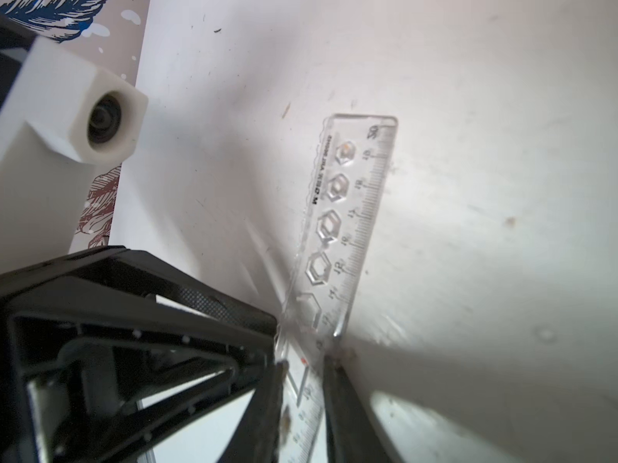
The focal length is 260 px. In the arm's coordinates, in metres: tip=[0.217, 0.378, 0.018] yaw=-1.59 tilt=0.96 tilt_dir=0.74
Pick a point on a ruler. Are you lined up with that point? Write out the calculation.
Ruler: pixel (347, 224)
Going straight down, the gripper lands at: (319, 371)
Error right in the image ≈ 0.017 m
Error up in the image ≈ 0.052 m
Image right, in the arm's axes = (cos(yaw), sin(yaw)) = (cos(-1.59), sin(-1.59)) = (-0.019, -1.000)
Image up, in the arm's axes = (-sin(yaw), cos(yaw)) = (1.000, -0.019)
Move = error right · image right + error up · image up = 0.017 · (-0.019, -1.000) + 0.052 · (1.000, -0.019) = (0.052, -0.018) m
Target = tip + move = (0.217, 0.378) + (0.052, -0.018) = (0.269, 0.360) m
Length of the move = √(0.052² + (-0.018)²) = 0.055 m
Lined up (within 0.02 m)? 0.055 ≥ 0.02, so no
